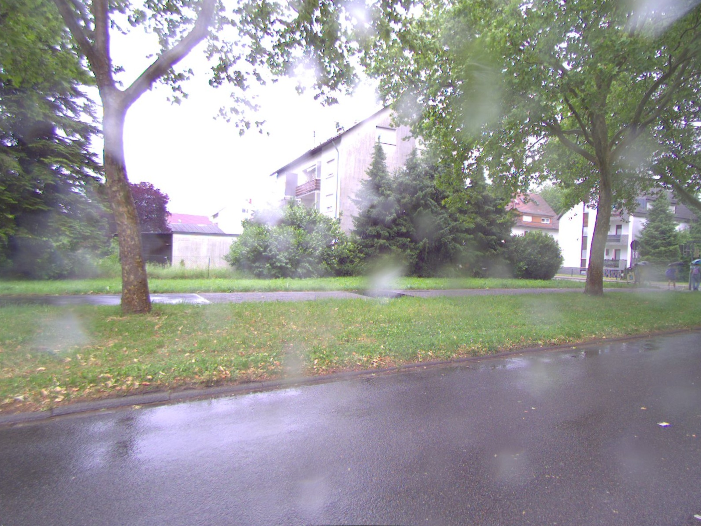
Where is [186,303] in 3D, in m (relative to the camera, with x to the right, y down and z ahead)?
(-3.55, 0.85, 9.48)

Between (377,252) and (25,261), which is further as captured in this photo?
(377,252)

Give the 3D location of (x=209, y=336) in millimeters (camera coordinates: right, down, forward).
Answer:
(-2159, 1086, 6670)

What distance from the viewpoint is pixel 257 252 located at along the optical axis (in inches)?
962

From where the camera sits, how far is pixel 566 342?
8.06 m

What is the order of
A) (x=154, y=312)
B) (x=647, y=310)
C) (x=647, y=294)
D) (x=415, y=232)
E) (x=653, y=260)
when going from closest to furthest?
(x=154, y=312) < (x=647, y=310) < (x=647, y=294) < (x=415, y=232) < (x=653, y=260)

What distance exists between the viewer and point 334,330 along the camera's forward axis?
7311 mm

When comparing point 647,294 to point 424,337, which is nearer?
point 424,337

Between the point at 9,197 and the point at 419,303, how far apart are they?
1635cm

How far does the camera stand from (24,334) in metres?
6.23

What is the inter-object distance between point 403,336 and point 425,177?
85.6ft

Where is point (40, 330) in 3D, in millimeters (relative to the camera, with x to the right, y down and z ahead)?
(-4615, 968, 6553)

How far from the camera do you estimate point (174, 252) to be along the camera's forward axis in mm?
26596

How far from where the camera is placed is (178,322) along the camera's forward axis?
7.30 m

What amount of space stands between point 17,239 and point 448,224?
24795mm

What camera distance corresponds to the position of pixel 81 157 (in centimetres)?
2038

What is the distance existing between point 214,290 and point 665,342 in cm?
1111

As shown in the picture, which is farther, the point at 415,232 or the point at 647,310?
the point at 415,232

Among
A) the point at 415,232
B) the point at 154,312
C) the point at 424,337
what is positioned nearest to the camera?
the point at 424,337

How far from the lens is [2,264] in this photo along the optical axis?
20.2 meters

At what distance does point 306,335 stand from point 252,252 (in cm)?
1791

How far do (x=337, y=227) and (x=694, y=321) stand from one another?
20.4 metres

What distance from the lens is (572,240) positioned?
181 feet
